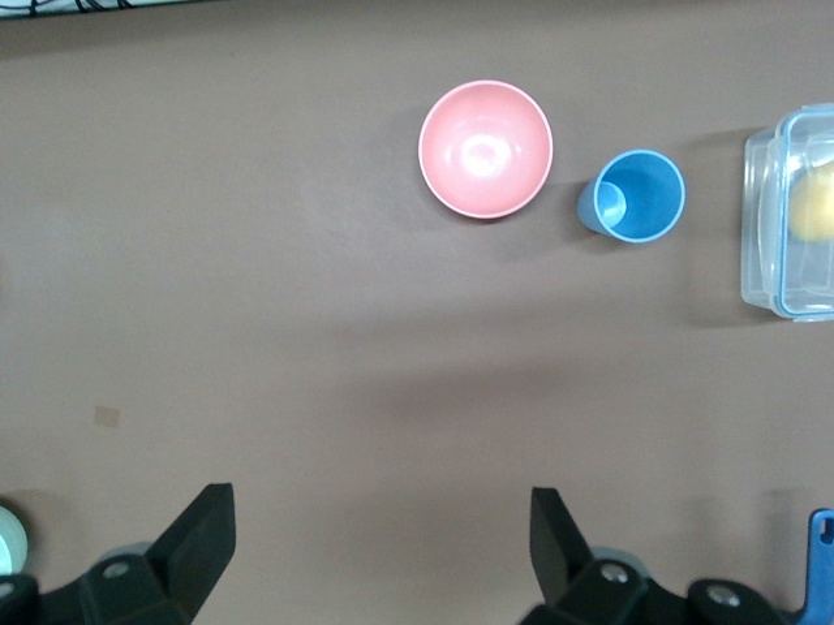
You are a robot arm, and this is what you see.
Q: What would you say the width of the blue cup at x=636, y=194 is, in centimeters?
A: It's about 8.8 centimeters across.
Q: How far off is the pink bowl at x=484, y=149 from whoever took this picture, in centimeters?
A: 54.8 centimeters or so.
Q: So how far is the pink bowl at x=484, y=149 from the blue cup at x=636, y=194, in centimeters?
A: About 16.9 centimeters, straight-line.
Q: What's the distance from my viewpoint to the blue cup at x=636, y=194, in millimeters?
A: Looks like 533 millimeters.
